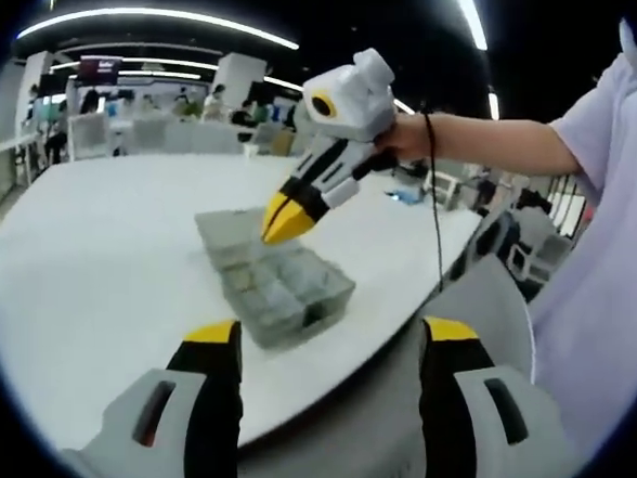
I want to know how far the surface at (248, 168) is from the camera. 0.992m
Report the point-to-point distance between the surface at (210, 294) and the surface at (248, 389). 0.156m
Check which of the surface at (248, 389) and the surface at (372, 100) is farther from the camera. the surface at (248, 389)
How far back from the lens is the surface at (365, 61)? 0.149m
How far away from the viewer does the surface at (145, 145) sit? 1.559m
If you stretched a string from the surface at (271, 319) straight to the surface at (372, 100), how long would it be? 0.239m
